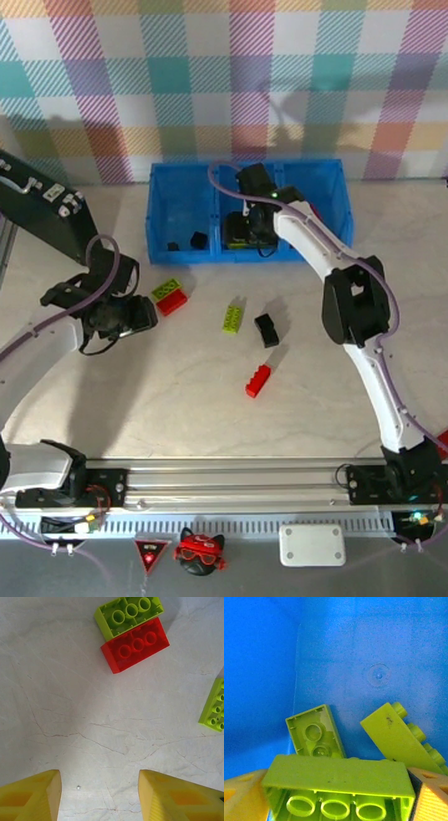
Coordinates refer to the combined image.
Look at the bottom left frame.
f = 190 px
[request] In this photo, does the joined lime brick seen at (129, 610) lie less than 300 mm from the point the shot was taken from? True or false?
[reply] True
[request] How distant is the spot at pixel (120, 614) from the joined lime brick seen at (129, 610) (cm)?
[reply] 1.3 cm
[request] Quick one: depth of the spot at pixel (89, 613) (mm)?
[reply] 194 mm
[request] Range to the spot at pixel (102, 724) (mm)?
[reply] 208 mm
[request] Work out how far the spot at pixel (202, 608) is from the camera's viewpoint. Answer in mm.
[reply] 238 mm
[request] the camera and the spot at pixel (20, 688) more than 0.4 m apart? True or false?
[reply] False
